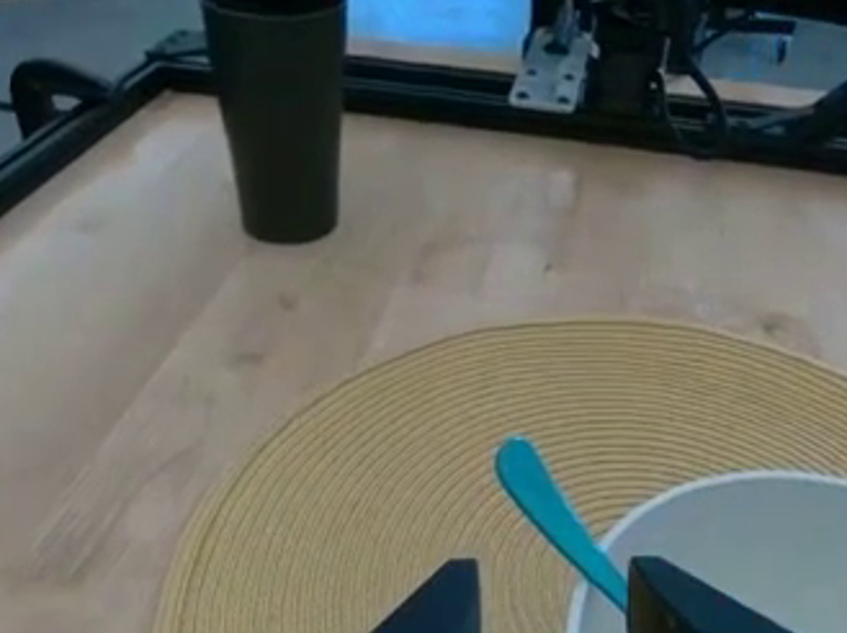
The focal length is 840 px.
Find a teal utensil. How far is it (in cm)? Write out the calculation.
Position in the image: (523, 472)
Edges: (503, 445), (613, 603)
Size in pixels = √((613 - 503)² + (603 - 445)²) = 193 px
Physical size ≈ 5.4 cm
Depth = focal length × physical size / size in pixels = 840 × 5.4 / 193 = 23.5 cm
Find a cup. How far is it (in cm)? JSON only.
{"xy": [276, 19], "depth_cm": 41.4}
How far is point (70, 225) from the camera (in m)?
0.502
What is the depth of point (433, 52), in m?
0.713
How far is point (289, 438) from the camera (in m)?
0.371
